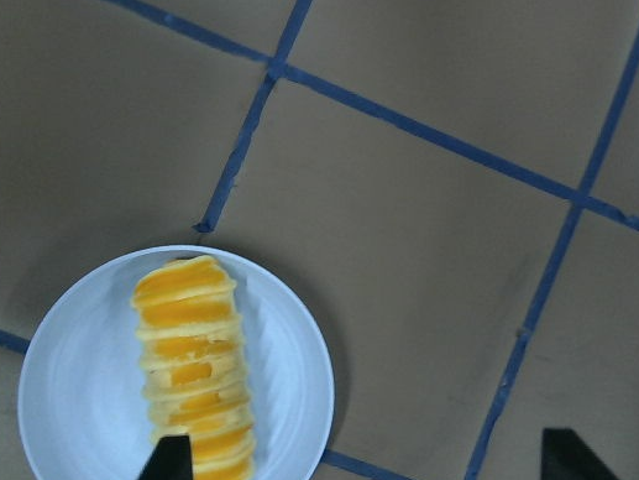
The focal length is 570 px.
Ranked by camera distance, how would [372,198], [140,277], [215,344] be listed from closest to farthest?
[215,344] < [140,277] < [372,198]

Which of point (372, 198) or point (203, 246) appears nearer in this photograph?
point (203, 246)

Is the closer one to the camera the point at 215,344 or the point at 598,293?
the point at 215,344

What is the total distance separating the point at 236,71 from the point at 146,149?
8.1 cm

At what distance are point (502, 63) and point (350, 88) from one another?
4.44 inches

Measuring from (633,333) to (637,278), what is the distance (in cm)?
4.1

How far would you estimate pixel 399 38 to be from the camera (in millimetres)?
406

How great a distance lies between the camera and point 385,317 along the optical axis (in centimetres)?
41.0

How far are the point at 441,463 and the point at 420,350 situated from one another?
8.4cm

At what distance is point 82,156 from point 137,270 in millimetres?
87

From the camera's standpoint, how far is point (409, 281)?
411mm

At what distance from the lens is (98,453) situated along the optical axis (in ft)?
1.27

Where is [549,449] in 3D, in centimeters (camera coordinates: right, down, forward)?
(5.6, 5.1, 14.1)

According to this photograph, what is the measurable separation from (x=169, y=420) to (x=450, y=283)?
21.1cm

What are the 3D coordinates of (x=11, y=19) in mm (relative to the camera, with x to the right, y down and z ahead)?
(-203, -146, 378)

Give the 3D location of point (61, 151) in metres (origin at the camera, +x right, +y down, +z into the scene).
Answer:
(-0.173, -0.059, 0.384)

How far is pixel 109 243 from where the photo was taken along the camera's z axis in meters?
0.39

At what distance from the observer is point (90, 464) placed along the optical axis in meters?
0.38

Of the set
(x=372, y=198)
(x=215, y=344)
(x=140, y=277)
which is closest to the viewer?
(x=215, y=344)

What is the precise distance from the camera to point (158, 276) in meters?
0.35

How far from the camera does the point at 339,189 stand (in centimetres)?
40.4

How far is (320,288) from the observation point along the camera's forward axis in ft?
1.33
